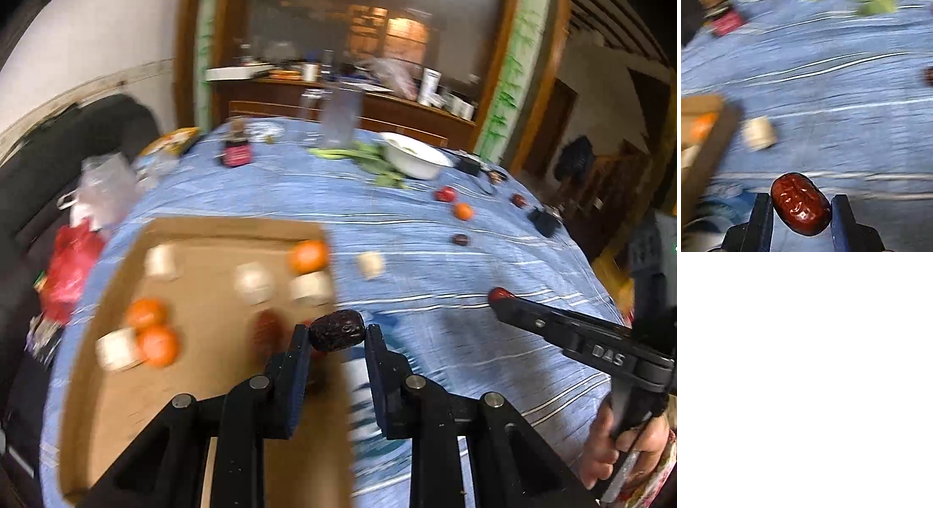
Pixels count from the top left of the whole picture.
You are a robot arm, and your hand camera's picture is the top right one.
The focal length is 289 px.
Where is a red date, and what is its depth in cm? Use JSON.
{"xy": [801, 210], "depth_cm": 10.9}
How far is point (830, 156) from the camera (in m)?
0.230
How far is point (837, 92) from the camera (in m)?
0.276
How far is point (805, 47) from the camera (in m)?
0.355
